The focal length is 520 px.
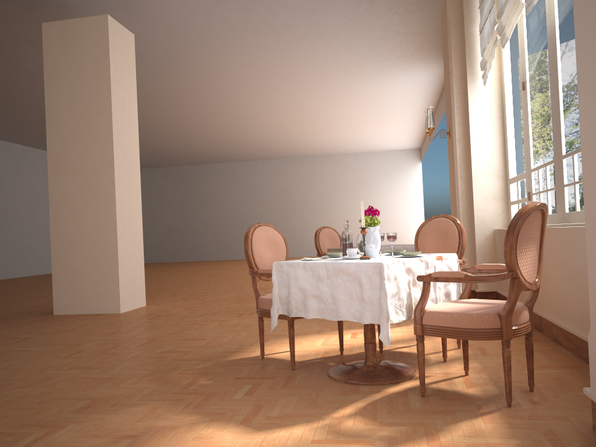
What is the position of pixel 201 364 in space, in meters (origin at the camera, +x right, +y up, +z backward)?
(-0.64, -0.90, -3.43)

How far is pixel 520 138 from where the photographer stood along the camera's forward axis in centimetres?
488

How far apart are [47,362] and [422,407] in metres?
2.73

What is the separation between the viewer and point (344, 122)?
14668mm

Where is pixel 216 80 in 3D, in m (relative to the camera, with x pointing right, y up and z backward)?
(-1.61, 2.97, -10.24)

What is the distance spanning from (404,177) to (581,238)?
17265 millimetres

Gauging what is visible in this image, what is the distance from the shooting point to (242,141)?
16833 mm

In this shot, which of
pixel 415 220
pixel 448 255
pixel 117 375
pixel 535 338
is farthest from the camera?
pixel 415 220

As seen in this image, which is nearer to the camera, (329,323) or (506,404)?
(506,404)

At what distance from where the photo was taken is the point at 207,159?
2010 cm

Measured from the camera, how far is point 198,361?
3.52 m

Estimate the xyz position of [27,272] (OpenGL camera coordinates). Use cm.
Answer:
(-823, -130, -1567)

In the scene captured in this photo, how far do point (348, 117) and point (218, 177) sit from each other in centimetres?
861

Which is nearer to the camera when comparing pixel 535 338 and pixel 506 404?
pixel 506 404

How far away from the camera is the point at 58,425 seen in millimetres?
2389

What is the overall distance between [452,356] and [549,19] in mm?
2596

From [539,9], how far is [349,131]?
1199cm

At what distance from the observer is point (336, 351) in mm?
3639

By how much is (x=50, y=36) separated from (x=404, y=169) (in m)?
15.4

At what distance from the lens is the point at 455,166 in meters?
5.78

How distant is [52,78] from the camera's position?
6.37 metres

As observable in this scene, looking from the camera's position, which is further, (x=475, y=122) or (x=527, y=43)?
(x=475, y=122)

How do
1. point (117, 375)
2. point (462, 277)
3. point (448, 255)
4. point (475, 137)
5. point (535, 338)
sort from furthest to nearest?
point (475, 137)
point (535, 338)
point (117, 375)
point (448, 255)
point (462, 277)
